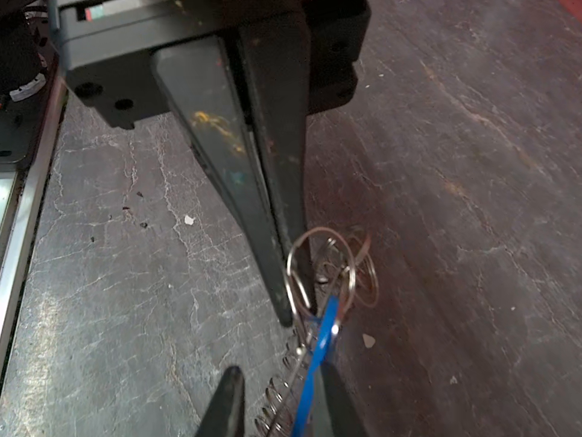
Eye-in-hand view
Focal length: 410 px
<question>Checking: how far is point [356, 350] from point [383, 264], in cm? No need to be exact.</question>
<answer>About 7 cm.</answer>
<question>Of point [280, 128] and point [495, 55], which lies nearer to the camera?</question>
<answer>That would be point [280, 128].</answer>
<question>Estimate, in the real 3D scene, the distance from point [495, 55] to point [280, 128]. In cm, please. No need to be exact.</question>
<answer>Roughly 52 cm in a straight line.</answer>
